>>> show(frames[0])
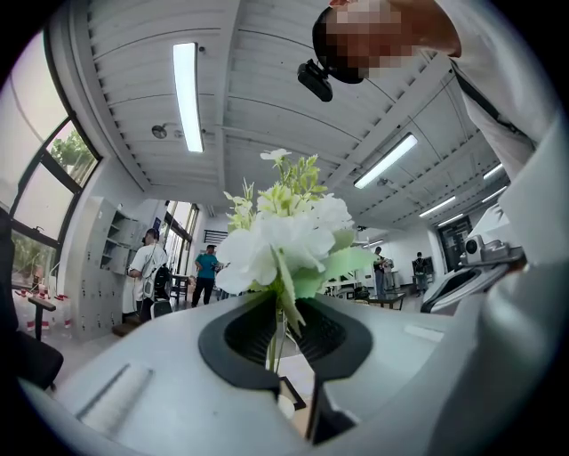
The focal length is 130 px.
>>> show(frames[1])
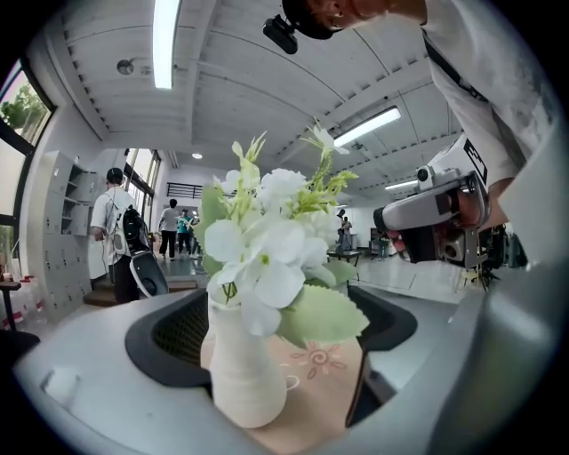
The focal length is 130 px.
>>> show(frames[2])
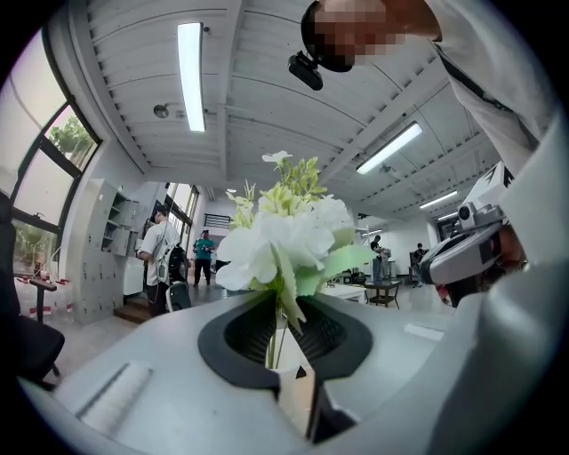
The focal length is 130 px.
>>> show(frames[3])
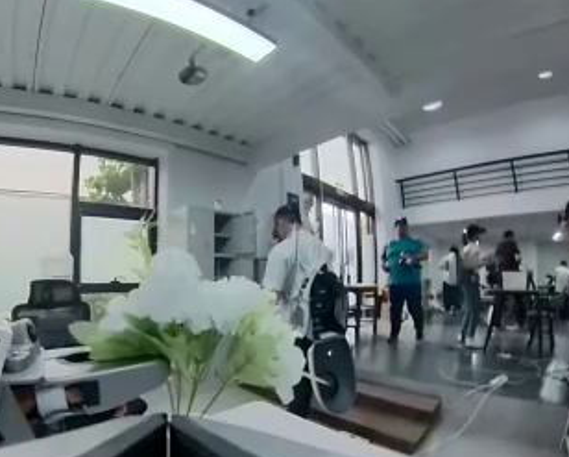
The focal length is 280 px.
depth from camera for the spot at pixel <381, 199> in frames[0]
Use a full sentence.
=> The camera is separated from the spot at pixel <381, 199> in frames[0] by 10.1 feet.
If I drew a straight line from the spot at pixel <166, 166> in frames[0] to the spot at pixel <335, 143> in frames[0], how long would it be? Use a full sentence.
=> The segment joining the spot at pixel <166, 166> in frames[0] and the spot at pixel <335, 143> in frames[0] has a length of 9.6 feet.
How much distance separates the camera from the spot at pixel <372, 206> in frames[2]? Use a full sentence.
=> Relative to the camera, the spot at pixel <372, 206> in frames[2] sits at a depth of 13.1 feet.
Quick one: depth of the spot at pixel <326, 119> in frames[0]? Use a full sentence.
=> The spot at pixel <326, 119> in frames[0] sits 4.6 feet from the camera.
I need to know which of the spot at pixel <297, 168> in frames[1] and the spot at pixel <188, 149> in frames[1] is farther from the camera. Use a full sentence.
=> Out of the spot at pixel <297, 168> in frames[1] and the spot at pixel <188, 149> in frames[1], the one further from the camera is the spot at pixel <297, 168> in frames[1].
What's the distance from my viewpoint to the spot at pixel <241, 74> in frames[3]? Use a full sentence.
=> From the lens, the spot at pixel <241, 74> in frames[3] is about 7.8 feet away.
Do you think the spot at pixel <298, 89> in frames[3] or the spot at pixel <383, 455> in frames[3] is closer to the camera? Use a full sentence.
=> Comparing how far the spot at pixel <298, 89> in frames[3] and the spot at pixel <383, 455> in frames[3] are from the camera, the nearer is the spot at pixel <383, 455> in frames[3].
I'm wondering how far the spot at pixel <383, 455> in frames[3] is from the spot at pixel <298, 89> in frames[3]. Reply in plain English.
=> Straight-line distance, the spot at pixel <298, 89> in frames[3] to the spot at pixel <383, 455> in frames[3]: 9.3 feet.
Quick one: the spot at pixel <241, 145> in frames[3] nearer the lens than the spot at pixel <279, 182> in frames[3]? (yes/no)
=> yes
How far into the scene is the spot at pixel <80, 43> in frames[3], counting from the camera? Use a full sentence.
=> The depth of the spot at pixel <80, 43> in frames[3] is 5.0 feet.
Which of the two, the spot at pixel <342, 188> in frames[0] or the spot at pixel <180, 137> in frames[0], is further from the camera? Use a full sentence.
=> Comparing the spot at pixel <180, 137> in frames[0] and the spot at pixel <342, 188> in frames[0], the more distant object is the spot at pixel <342, 188> in frames[0].
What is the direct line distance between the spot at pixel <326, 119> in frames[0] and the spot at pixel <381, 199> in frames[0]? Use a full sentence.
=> The Euclidean distance from the spot at pixel <326, 119> in frames[0] to the spot at pixel <381, 199> in frames[0] measures 8.9 feet.
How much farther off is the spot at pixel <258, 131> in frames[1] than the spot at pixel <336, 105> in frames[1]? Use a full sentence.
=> Relative to the camera, the spot at pixel <258, 131> in frames[1] is deeper than the spot at pixel <336, 105> in frames[1] by 2.2 feet.
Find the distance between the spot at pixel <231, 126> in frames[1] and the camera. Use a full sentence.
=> The estimated depth of the spot at pixel <231, 126> in frames[1] from the camera is 6.5 feet.
